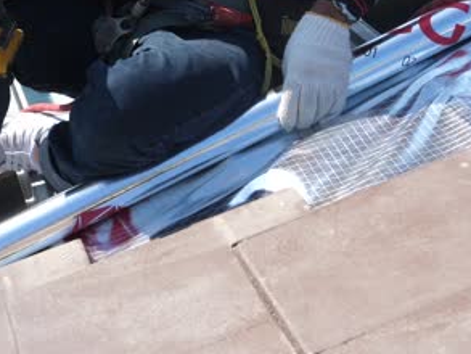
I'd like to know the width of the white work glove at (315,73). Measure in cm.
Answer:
Maybe 11.1 cm.
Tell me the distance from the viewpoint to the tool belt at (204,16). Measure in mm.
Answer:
It's roughly 2243 mm from the lens.
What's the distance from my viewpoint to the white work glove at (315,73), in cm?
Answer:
About 210.8 cm.
